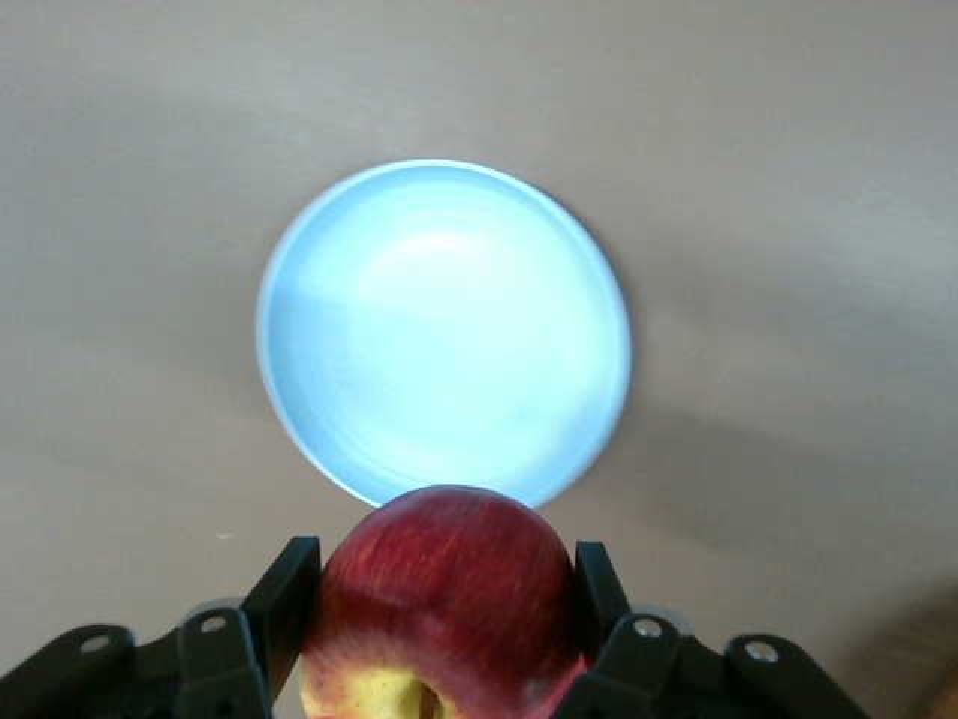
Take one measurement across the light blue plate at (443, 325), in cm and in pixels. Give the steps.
True size ≈ 20.0 cm
Edge pixels: (258, 331), (627, 334)
Apparent size = √((627 - 258)² + (334 - 331)²) = 369 px
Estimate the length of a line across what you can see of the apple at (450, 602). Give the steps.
True size ≈ 5.9 cm
Edge pixels: (316, 602), (574, 602)
Apparent size = 574 - 316 = 258 px
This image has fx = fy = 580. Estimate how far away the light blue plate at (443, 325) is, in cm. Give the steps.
Depth = focal length × true size / apparent size = 580 × 20.0 / 369 = 31.4 cm
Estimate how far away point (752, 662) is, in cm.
10.0
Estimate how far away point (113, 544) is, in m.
0.413
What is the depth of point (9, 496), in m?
0.416
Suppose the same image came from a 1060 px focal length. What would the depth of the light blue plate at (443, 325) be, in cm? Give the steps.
Depth = focal length × true size / apparent size = 1060 × 20.0 / 369 = 57.5 cm
